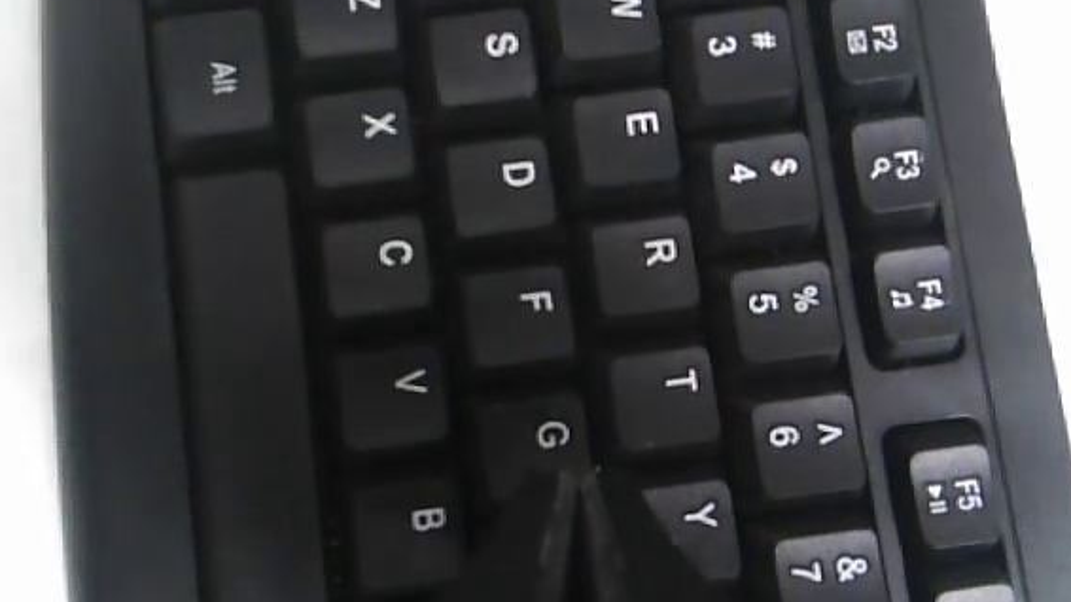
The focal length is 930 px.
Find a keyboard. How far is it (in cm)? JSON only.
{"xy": [445, 203], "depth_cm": 13.4}
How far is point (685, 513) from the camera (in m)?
0.129
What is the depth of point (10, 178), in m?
0.149
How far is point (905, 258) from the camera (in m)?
0.134
